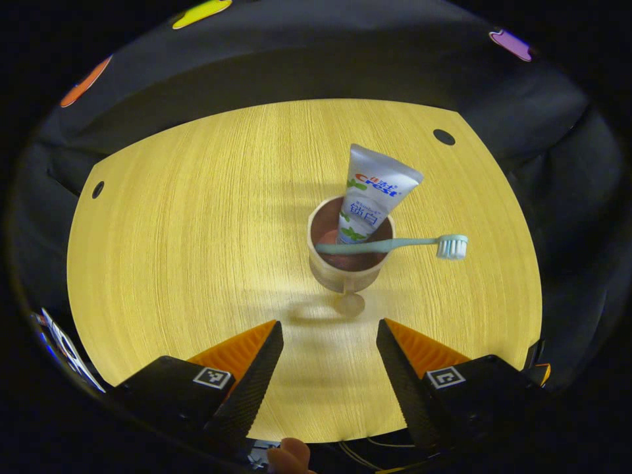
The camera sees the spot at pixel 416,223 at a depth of 0.28 m.
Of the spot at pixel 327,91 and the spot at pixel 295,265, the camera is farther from the spot at pixel 327,91.
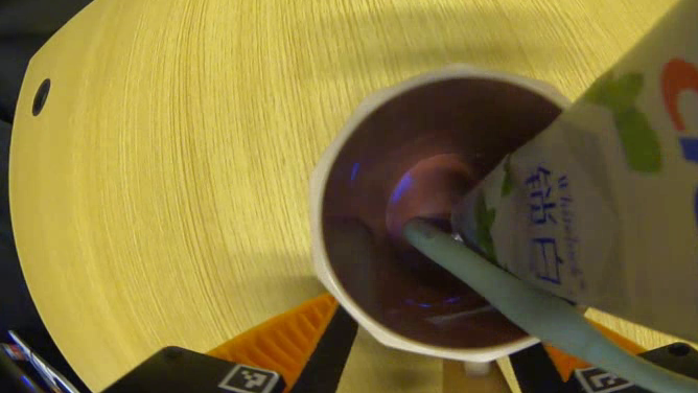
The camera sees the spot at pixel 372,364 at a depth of 0.20 m.
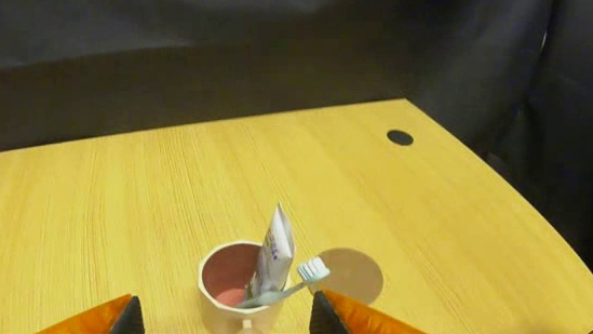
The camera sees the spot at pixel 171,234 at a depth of 0.37 m.
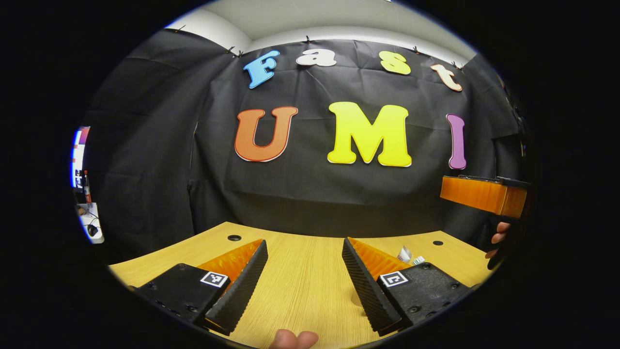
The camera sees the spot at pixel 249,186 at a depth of 0.60 m.
